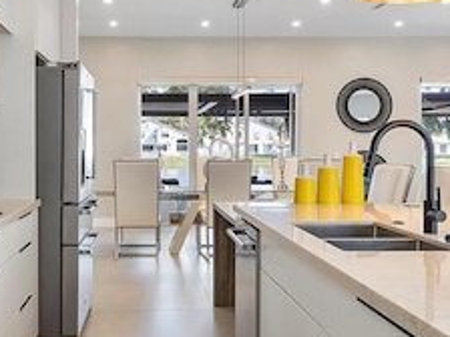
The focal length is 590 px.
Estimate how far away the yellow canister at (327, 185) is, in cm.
314.3
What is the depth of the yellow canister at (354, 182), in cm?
312.3
